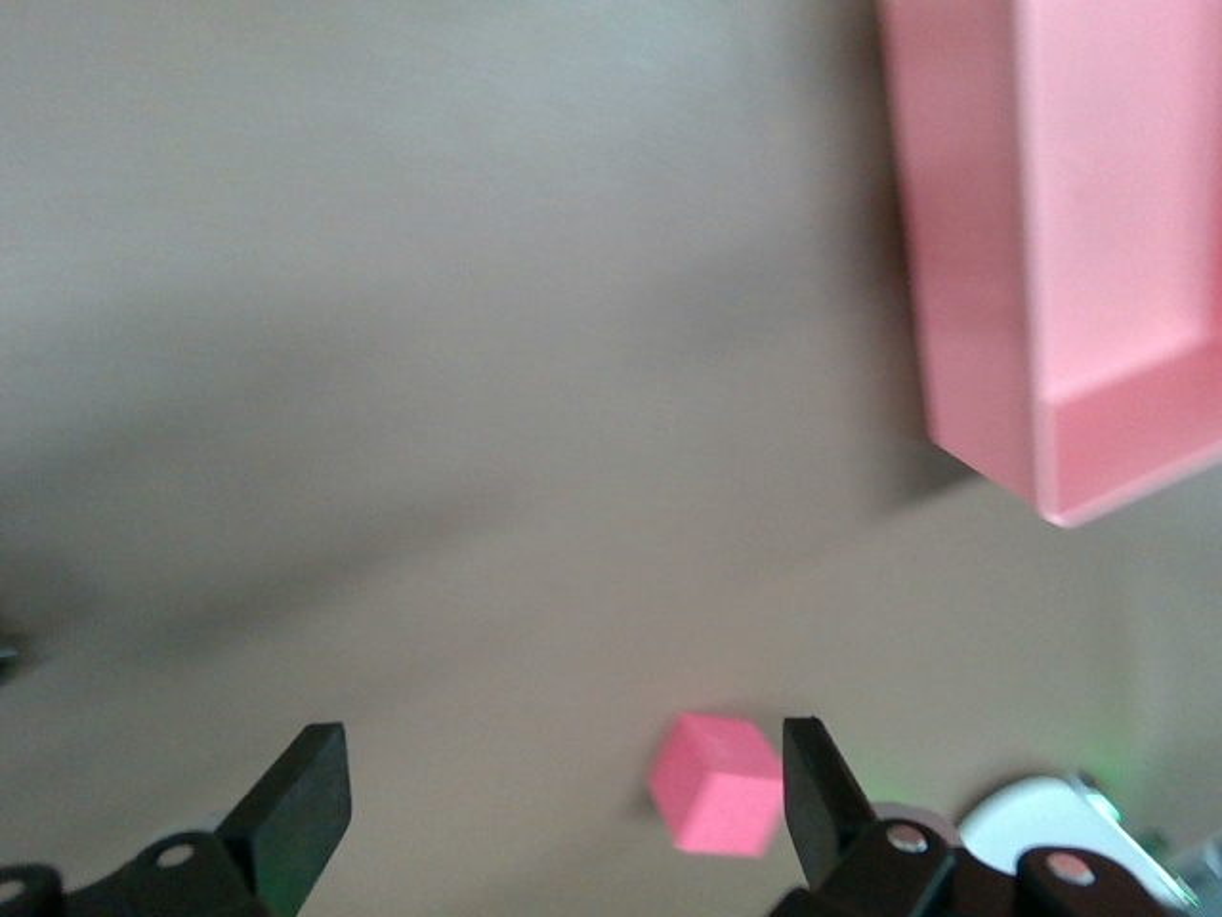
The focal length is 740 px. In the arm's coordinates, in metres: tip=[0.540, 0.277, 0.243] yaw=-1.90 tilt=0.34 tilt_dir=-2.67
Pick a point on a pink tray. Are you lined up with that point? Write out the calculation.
Pink tray: at (1058, 148)
Spot straight below the gripper: (472, 420)
Error right in the image ≈ 0.348 m
Error up in the image ≈ 0.134 m
Image right, in the arm's axes = (cos(yaw), sin(yaw)) = (cos(-1.90), sin(-1.90)) = (-0.323, -0.946)
Image up, in the arm's axes = (-sin(yaw), cos(yaw)) = (0.946, -0.323)
Move = error right * image right + error up * image up = 0.348 * (-0.323, -0.946) + 0.134 * (0.946, -0.323) = (0.014, -0.372) m
Goal = tip + move = (0.540, 0.277) + (0.014, -0.372) = (0.554, -0.095) m
Distance to move = sqrt(0.014^2 + (-0.372)^2) = 0.372 m
Lined up (within 0.02 m)? 0.372 >= 0.02, so no
